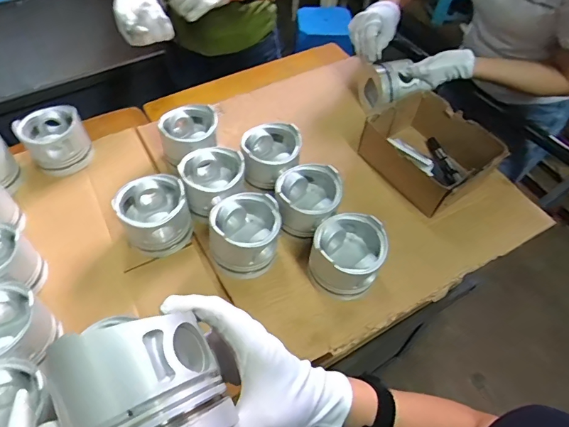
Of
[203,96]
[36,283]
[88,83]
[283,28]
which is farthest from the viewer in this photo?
[283,28]

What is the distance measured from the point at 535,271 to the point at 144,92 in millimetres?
1559

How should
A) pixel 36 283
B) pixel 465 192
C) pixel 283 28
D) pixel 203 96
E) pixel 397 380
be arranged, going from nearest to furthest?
pixel 36 283 < pixel 465 192 < pixel 203 96 < pixel 397 380 < pixel 283 28

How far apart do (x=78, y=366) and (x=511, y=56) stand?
94.9 cm

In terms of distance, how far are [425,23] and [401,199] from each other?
6.673 feet

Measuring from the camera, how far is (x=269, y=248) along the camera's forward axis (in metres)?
0.60

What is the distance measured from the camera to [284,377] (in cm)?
30.9

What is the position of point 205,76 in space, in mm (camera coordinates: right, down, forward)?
(-244, -423, 1266)

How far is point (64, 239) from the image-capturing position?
0.66 meters

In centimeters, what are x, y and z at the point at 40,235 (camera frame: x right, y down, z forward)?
(-40.6, 3.7, 66.7)

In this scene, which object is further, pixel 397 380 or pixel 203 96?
pixel 397 380

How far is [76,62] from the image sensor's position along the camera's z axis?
1.76 meters

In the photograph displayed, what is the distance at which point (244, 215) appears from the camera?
62.8 centimetres

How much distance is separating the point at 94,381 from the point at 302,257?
0.43 meters

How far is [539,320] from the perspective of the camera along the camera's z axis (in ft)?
5.35

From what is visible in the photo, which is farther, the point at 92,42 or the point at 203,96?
the point at 92,42

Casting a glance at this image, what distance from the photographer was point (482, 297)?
5.496 feet

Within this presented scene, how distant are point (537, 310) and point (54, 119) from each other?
1.76m

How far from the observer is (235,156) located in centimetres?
66.8

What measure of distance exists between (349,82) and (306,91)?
0.09 meters

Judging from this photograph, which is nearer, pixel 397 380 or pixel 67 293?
pixel 67 293

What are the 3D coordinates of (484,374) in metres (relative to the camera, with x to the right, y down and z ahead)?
(0.706, 0.572, 1.468)

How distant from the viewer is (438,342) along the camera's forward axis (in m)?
1.50
